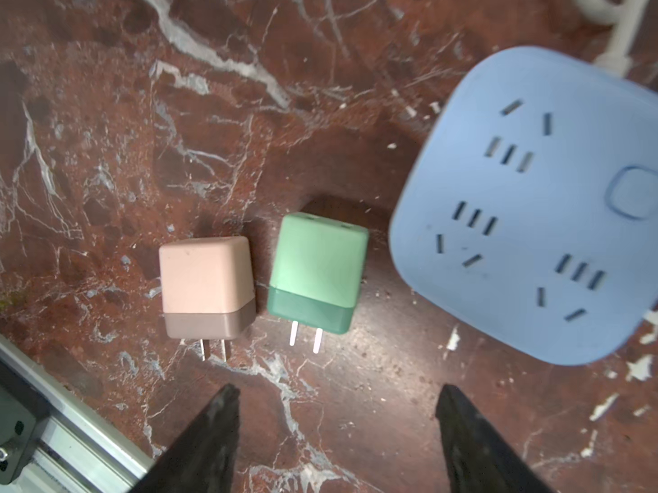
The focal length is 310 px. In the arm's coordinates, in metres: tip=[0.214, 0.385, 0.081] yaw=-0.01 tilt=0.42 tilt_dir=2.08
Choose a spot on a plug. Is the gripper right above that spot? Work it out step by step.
Plug: at (320, 255)
Where the gripper would land: (360, 310)
Error right in the image: about -0.014 m
Error up in the image: about 0.033 m
Image right, in the arm's axes = (cos(yaw), sin(yaw)) = (cos(-0.01), sin(-0.01)) = (1.000, -0.010)
Image up, in the arm's axes = (-sin(yaw), cos(yaw)) = (0.010, 1.000)
Move = error right * image right + error up * image up = -0.014 * (1.000, -0.010) + 0.033 * (0.010, 1.000) = (-0.014, 0.033) m
New position = tip + move = (0.214, 0.385) + (-0.014, 0.033) = (0.200, 0.418) m
Length of the move = sqrt((-0.014)^2 + 0.033^2) = 0.036 m
Lined up (within 0.02 m)? 0.036 >= 0.02, so no
